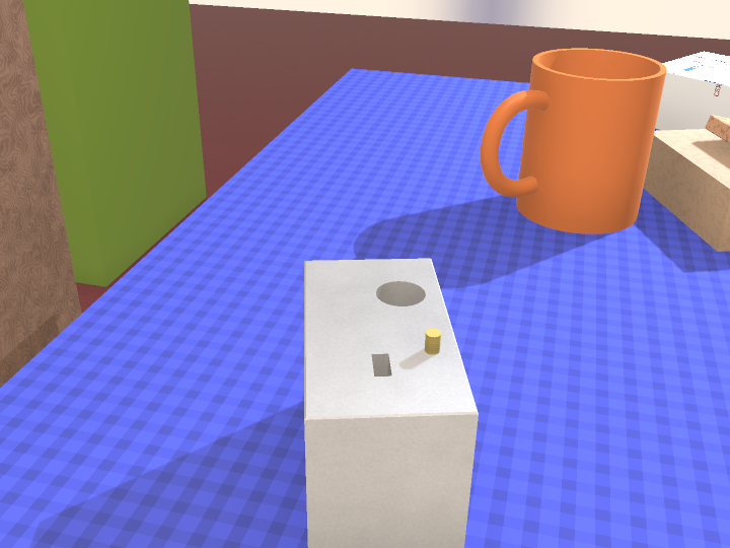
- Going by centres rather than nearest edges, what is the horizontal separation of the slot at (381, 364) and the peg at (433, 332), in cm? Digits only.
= 1.7
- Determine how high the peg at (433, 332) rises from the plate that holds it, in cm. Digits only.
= 0.6
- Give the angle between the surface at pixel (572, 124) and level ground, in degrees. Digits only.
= 90
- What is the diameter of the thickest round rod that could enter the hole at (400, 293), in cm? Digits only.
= 1.6
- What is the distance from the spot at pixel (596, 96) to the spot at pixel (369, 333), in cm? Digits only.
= 22.9
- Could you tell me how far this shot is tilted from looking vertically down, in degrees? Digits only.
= 61
